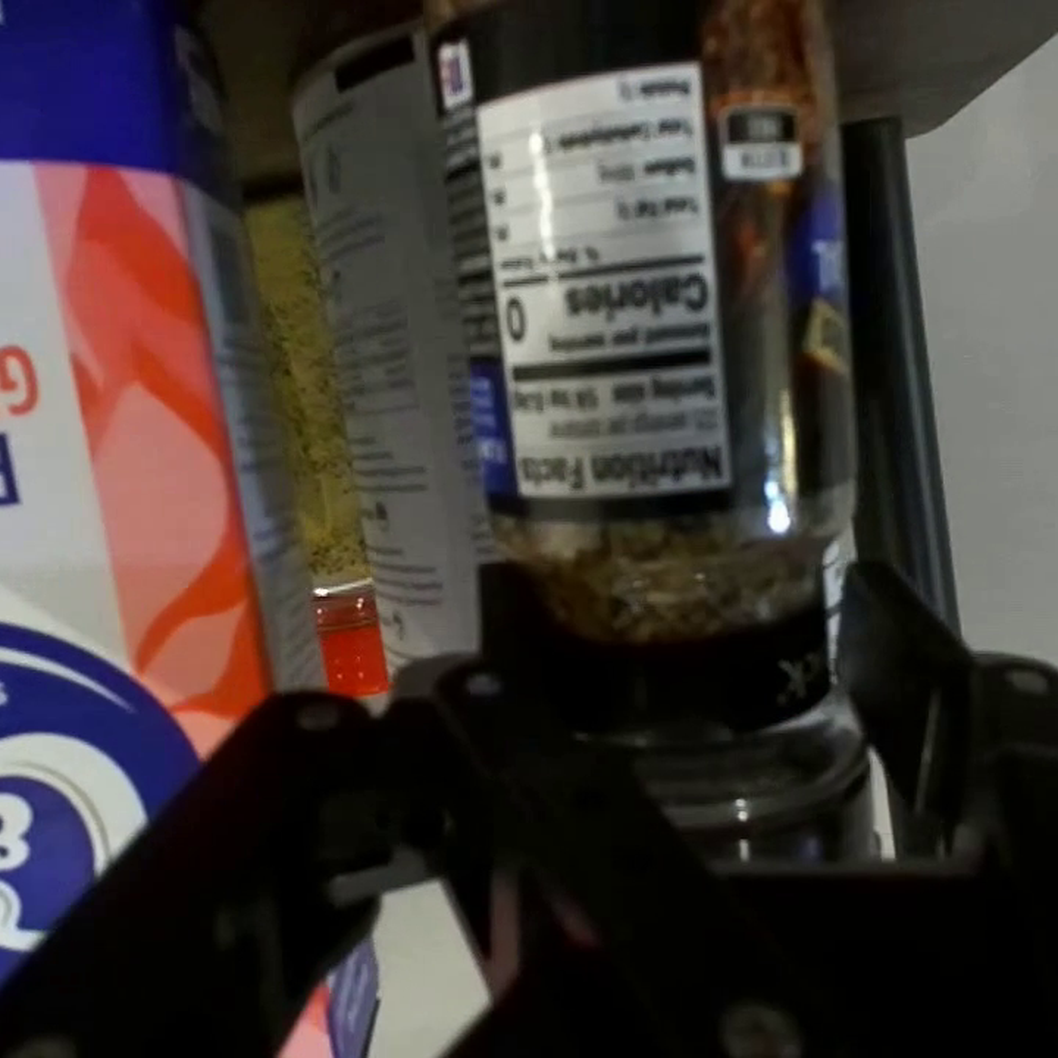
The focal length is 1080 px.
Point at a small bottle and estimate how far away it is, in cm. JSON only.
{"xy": [641, 127], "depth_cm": 12.4}
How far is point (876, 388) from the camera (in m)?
0.343
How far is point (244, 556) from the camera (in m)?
0.144
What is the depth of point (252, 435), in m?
0.151
